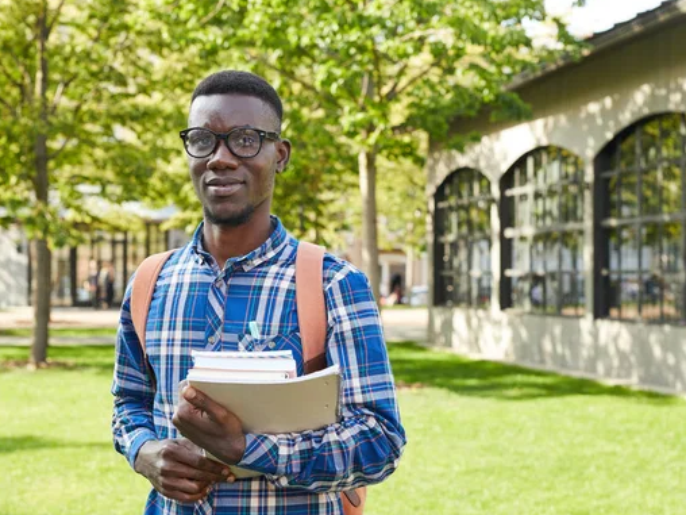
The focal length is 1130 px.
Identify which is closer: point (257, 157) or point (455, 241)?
point (257, 157)

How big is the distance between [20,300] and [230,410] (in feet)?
161

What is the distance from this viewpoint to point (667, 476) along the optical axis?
30.7ft

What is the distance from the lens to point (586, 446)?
35.7 feet

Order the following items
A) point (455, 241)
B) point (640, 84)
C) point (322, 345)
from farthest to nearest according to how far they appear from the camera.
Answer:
point (455, 241), point (640, 84), point (322, 345)

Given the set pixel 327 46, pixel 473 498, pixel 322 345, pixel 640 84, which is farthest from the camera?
pixel 640 84

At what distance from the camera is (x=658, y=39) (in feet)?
57.3

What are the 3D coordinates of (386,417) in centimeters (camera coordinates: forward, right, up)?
(235, 9, -33)

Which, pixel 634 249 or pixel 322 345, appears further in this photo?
pixel 634 249

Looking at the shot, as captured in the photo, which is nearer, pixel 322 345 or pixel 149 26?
pixel 322 345

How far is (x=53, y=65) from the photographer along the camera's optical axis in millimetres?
19053

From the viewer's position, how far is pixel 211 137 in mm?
2488

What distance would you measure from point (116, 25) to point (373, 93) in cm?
453

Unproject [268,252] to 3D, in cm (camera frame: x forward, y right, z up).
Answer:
(251, -17, 1)

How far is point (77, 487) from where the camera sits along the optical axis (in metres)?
8.92

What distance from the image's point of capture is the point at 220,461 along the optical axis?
223 cm

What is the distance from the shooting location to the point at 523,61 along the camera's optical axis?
53.4 feet

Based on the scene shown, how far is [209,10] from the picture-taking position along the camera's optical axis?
52.5 ft

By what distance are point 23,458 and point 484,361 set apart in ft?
43.3

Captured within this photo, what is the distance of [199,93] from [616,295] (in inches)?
678

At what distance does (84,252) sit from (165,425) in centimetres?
4781

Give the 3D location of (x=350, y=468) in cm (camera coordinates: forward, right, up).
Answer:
(227, 1, -43)

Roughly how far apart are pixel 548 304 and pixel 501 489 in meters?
12.9
